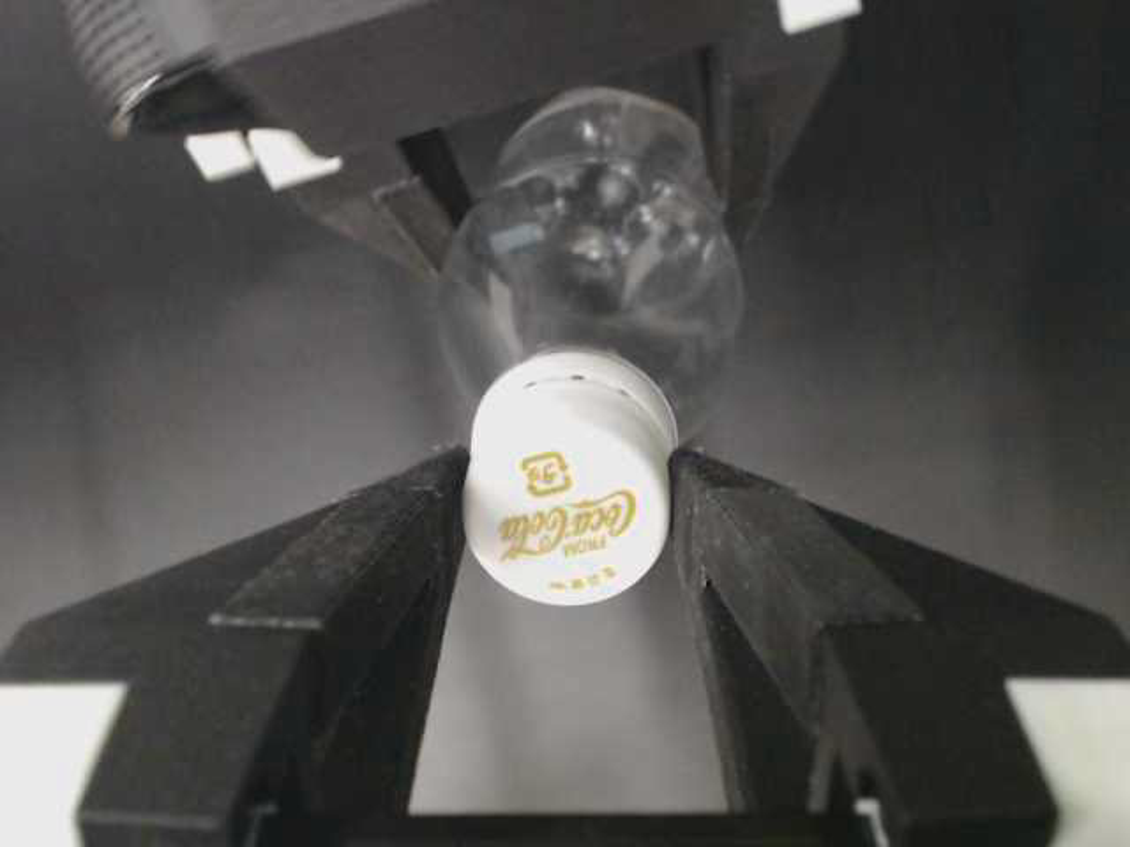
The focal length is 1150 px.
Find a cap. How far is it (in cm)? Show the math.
Location: (574, 436)
Endpoints: (556, 604), (582, 351)
Size in the image = sqrt((582 - 556)**2 + (604 - 351)**2) = 254 px
Actual size ~ 3.6 cm
Distance = focal length * actual size / size in the image = 1150 * 3.6 / 254 = 16.3 cm
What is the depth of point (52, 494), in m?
0.374
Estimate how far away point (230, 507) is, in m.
0.373
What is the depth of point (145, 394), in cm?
35.5
